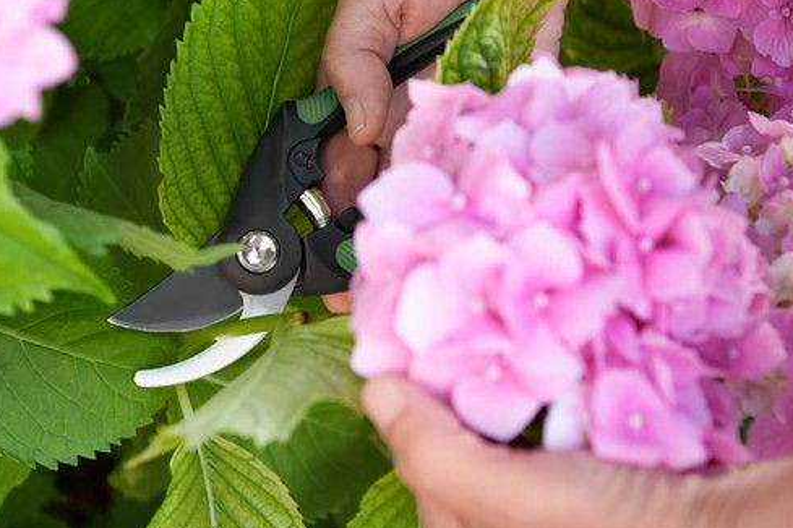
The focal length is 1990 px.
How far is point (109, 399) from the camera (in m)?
0.657
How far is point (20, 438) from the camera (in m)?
0.646
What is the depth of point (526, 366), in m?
0.494
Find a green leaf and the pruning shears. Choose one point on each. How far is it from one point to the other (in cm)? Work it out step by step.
Green leaf: at (240, 78), depth ~ 66.1 cm
Pruning shears: at (273, 230), depth ~ 62.8 cm
Difference across the image ~ 5.3 cm
Depth difference = 66.1 - 62.8 = 3.3 cm
Straight-line distance = sqrt(difference across the image**2 + depth difference**2) = sqrt(5.3**2 + 3.3**2) = 6.2 cm
